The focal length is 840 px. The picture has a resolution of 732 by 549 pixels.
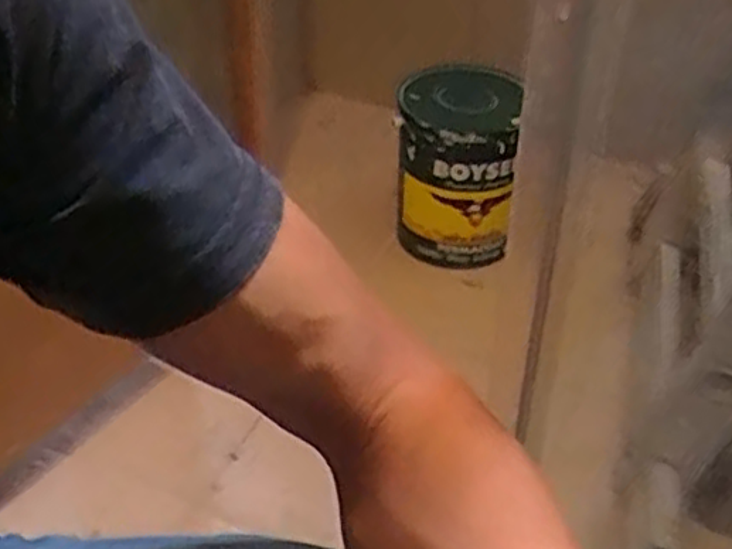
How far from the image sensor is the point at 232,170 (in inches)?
10.93

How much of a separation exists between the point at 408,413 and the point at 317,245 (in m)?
0.068

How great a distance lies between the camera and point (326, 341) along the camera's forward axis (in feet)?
0.959

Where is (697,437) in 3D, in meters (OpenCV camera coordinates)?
(0.309, 0.153, 0.771)

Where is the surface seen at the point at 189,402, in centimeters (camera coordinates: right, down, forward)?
(-18.4, 13.4, 89.0)

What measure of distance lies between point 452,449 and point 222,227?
10.7cm

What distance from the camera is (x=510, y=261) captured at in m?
1.261

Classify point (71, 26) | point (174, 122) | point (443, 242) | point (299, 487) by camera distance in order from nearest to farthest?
point (71, 26) < point (174, 122) < point (299, 487) < point (443, 242)

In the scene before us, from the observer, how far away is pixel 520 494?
0.271m

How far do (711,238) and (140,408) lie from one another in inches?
23.83

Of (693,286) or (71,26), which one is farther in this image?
(693,286)

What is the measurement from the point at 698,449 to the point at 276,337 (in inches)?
24.47

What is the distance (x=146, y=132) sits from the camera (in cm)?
25.4

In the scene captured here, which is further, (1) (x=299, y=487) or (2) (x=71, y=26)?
(1) (x=299, y=487)

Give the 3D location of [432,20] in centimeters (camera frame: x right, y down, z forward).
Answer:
(8.9, -33.8, 111.8)

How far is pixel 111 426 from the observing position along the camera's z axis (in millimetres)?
893

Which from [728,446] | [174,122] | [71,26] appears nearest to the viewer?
[71,26]

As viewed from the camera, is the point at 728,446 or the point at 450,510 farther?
the point at 728,446

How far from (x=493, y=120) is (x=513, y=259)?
1.011 ft

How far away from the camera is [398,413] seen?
29.6 cm

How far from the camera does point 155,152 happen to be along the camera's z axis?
0.837 feet

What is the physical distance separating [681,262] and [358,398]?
2.203 feet

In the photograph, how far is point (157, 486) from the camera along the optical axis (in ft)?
2.868
